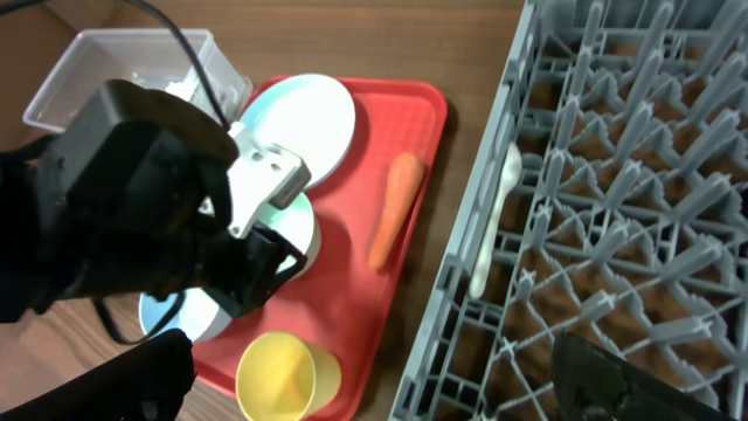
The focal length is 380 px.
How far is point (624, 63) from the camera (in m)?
0.392
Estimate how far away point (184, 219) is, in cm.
20.4
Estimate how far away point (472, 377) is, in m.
0.338
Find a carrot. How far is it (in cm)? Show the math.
Pixel: (409, 167)
Opposite edges: (374, 269), (412, 154)
Apparent span = √((412 - 374)² + (269 - 154)²) = 121 px
Actual span ≈ 12.8 cm
Distance from the camera = focal length · actual span / apparent span = 380 · 12.8 / 121 = 40.2 cm
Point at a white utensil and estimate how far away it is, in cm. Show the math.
Pixel: (512, 161)
Opposite edges: (475, 297), (517, 149)
Apparent span = √((517 - 475)² + (297 - 149)²) = 154 px
Actual span ≈ 14.9 cm
Distance from the camera = focal length · actual span / apparent span = 380 · 14.9 / 154 = 36.8 cm
